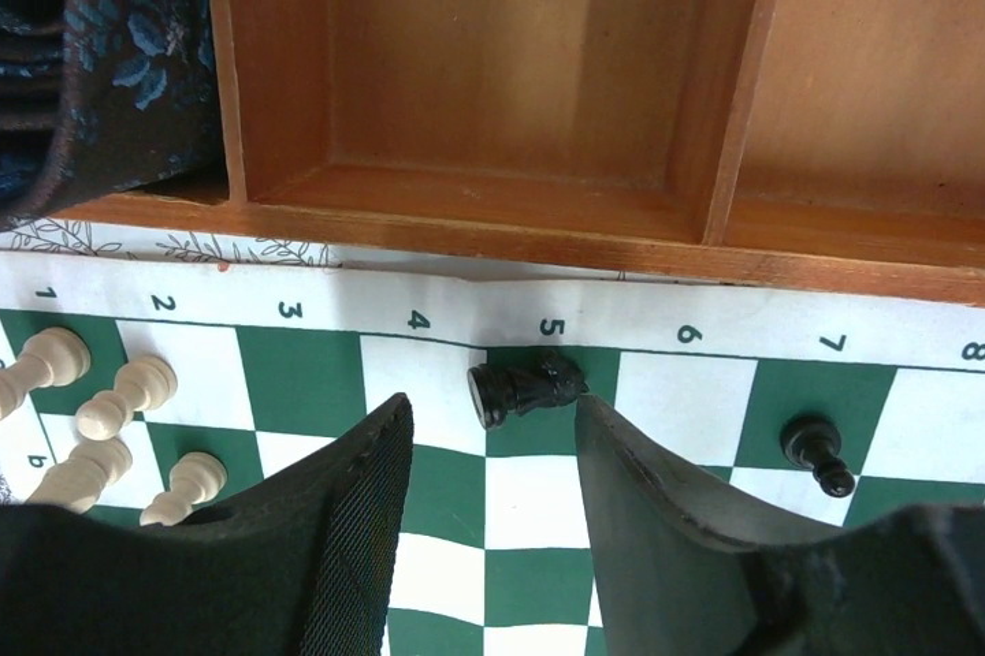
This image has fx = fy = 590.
1cm forward along the gripper axis — would that still leave it short of the board seen at (293, 345)?
A: Yes B: No
A
Would the gripper have to move left or right to meet the black chessmen seen at (813, 443)?
A: left B: right
B
How far must the jaws travel forward to reach the level of the cream-white chessmen seen at (51, 365)?
2.0cm
Give me the depth of the black chessmen seen at (813, 443).
A: 8.7cm B: 16.3cm
B
Relative to my fingertips, how far to the side is the cream-white chessmen seen at (51, 365)?
A: 12.8cm to the left B: 12.8cm to the right
A
Looking at the gripper, is the board seen at (293, 345) off to its left or its right?
A: right B: left
B
